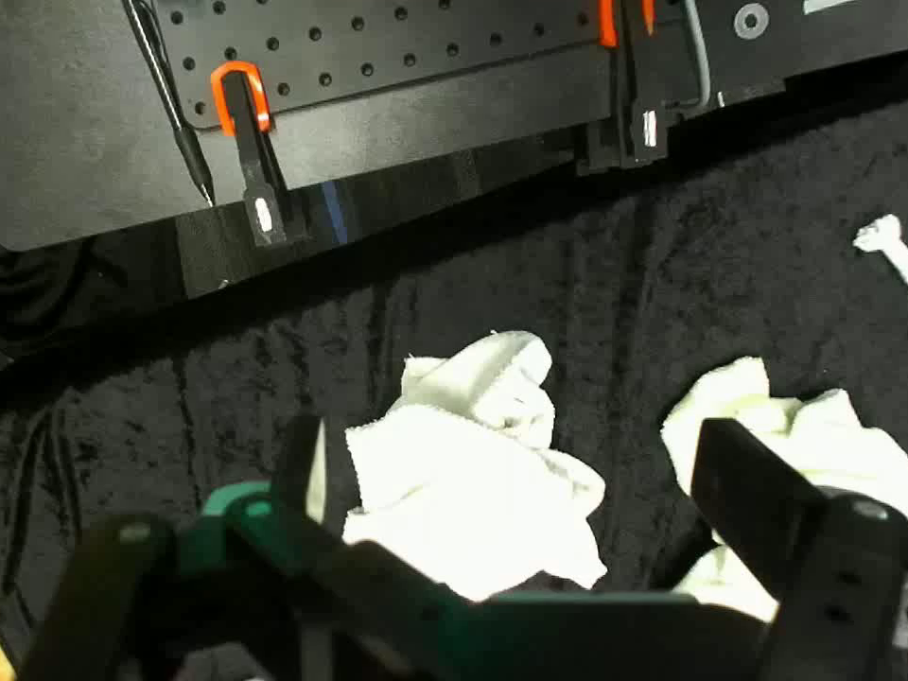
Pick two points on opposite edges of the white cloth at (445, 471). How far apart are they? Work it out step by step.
True size: about 15.1 cm
Edges: (358, 482), (571, 456)
Size in pixels = sqrt((571 - 358)^2 + (482 - 456)^2) = 215 px
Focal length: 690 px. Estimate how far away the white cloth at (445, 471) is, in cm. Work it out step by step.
Depth = focal length * true size / size in pixels = 690 * 15.1 / 215 = 48.5 cm
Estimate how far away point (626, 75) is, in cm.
41.2
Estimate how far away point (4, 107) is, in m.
0.439
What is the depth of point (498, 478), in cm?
46.9
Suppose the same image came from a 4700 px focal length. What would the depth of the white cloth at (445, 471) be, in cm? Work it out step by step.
Depth = focal length * true size / size in pixels = 4700 * 15.1 / 215 = 330.1 cm
